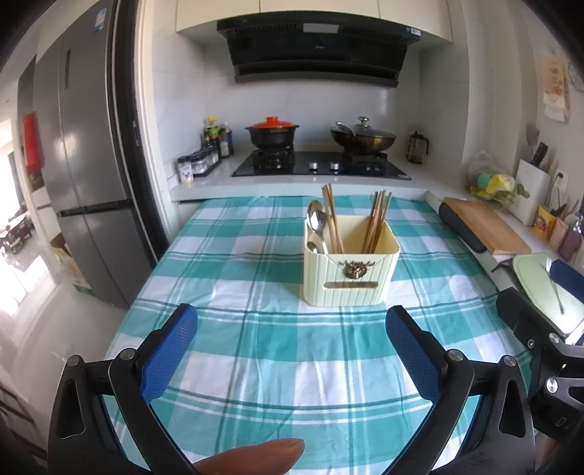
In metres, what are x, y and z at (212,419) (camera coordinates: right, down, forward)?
(-0.109, 0.248, 0.229)

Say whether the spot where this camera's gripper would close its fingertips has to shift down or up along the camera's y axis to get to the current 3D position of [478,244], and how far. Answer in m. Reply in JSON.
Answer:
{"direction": "up", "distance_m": 0.026}

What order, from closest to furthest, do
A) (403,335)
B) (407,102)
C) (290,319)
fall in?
1. (403,335)
2. (290,319)
3. (407,102)

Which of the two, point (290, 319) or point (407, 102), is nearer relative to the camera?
point (290, 319)

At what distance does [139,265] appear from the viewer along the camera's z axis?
37.55 inches

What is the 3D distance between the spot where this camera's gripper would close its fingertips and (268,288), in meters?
0.325

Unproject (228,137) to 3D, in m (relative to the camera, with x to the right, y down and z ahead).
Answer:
(-0.345, -0.580, 1.134)

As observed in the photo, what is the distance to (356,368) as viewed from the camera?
0.975 feet

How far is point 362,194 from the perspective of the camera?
0.787 metres

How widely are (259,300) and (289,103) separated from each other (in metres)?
1.120

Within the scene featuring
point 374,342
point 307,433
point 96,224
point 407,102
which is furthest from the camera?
point 407,102

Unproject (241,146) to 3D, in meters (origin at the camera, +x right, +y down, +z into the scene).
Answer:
(-0.287, -0.569, 1.241)

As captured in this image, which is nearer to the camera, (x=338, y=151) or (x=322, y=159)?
(x=322, y=159)

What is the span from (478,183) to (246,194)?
0.964 metres

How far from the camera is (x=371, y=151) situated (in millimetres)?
883

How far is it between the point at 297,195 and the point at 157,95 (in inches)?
26.57

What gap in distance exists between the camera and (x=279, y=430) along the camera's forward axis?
22.2 centimetres

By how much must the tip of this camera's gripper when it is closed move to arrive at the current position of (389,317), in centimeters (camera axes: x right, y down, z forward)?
(5.1, 0.4, -2.7)

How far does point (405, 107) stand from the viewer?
1042 millimetres

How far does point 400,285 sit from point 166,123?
37.96 inches

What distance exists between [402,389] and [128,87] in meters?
1.083

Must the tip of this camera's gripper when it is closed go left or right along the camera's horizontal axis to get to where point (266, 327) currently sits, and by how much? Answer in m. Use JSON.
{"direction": "left", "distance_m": 0.040}

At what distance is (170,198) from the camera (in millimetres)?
807

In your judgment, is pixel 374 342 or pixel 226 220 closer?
pixel 374 342

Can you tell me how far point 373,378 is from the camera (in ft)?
0.919

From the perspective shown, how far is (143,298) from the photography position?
412 mm

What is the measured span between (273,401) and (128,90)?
0.956m
